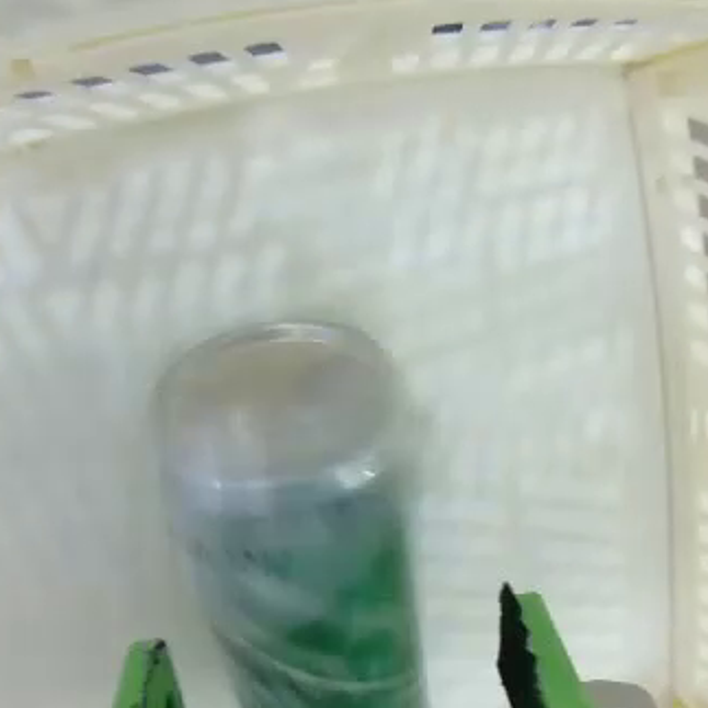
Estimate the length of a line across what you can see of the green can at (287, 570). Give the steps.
Physical size ≈ 5.8 cm
Endpoints: (195, 578), (409, 560)
Size in the image = sqrt((409 - 195)^2 + (578 - 560)^2) = 215 px
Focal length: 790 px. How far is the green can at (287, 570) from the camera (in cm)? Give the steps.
Depth = focal length * physical size / size in the image = 790 * 5.8 / 215 = 21.3 cm
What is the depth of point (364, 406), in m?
0.22
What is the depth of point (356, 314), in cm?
22.2
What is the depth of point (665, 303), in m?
0.23
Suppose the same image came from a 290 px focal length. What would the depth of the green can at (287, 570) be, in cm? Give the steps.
Depth = focal length * physical size / size in the image = 290 * 5.8 / 215 = 7.8 cm
